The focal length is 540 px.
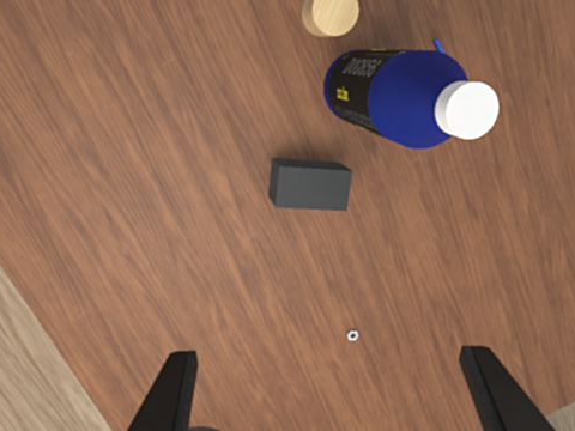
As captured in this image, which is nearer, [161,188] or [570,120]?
[161,188]

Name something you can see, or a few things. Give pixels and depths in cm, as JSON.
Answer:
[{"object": "block", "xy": [309, 184], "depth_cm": 45.0}, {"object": "bottle", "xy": [409, 96], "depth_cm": 32.1}, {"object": "nut", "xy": [353, 337], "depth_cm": 54.4}, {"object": "cylinder", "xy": [330, 16], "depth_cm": 41.4}]

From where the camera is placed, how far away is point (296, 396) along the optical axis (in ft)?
1.824

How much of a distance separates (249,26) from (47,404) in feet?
3.868

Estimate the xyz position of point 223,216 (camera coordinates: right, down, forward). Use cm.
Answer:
(-5.8, 0.1, 48.3)

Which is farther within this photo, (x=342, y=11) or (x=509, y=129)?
(x=509, y=129)

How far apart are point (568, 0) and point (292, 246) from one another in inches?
13.07

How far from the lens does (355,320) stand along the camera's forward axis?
0.542m

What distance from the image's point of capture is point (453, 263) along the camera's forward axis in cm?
54.5

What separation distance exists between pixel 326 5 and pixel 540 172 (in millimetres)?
278

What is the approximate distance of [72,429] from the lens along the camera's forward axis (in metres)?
1.317

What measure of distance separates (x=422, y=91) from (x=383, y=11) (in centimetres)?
17.6

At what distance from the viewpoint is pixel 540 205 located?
1.788ft

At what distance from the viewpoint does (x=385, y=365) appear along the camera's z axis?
566 mm

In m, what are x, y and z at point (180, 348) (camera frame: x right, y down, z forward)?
(-0.103, 0.129, 0.514)

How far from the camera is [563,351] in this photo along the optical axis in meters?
0.607

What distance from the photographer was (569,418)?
1630mm

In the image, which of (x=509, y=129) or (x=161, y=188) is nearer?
(x=161, y=188)
